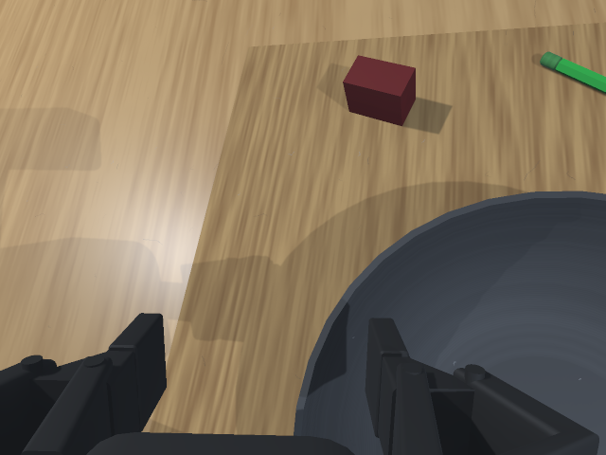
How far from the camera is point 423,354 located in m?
0.200

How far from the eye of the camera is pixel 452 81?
268 millimetres

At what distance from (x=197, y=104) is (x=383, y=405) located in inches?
10.16

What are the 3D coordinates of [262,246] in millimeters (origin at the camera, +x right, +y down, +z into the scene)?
(-23, 11, 253)

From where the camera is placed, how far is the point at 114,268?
0.273m

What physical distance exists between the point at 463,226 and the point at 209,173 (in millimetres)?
167

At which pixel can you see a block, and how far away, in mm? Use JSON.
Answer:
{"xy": [381, 89], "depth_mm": 244}

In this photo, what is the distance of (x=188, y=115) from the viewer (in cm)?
31.0

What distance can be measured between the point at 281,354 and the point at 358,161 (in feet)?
0.392

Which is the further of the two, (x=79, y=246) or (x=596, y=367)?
(x=79, y=246)

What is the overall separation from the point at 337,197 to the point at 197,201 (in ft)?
0.298

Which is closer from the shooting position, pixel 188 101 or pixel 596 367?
pixel 596 367

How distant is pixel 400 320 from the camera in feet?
0.647

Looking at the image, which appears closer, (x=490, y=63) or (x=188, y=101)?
(x=490, y=63)

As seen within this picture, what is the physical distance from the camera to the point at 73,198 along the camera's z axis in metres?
0.304

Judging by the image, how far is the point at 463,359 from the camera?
200 mm

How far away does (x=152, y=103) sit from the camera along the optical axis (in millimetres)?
323

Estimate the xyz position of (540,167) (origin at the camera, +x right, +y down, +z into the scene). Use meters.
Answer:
(0.127, -0.032, 0.233)
